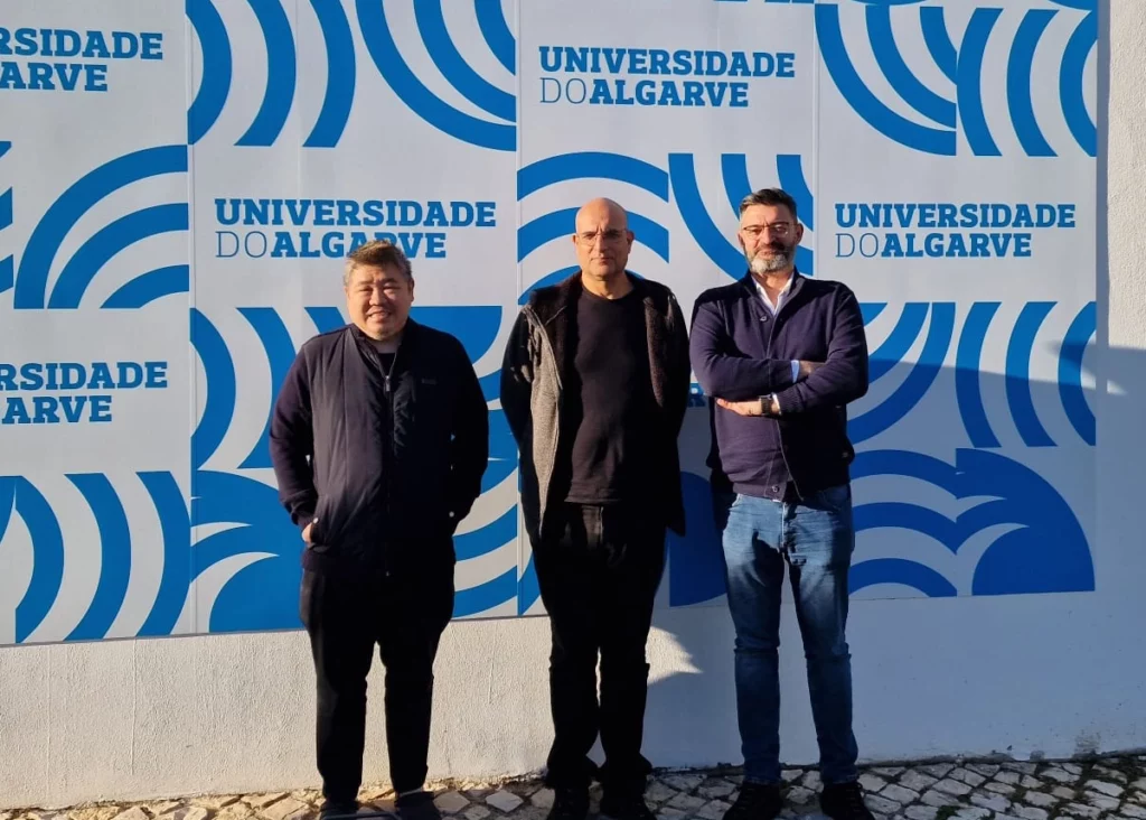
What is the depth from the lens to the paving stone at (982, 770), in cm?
386.6
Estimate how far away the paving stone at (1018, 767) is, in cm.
388.8
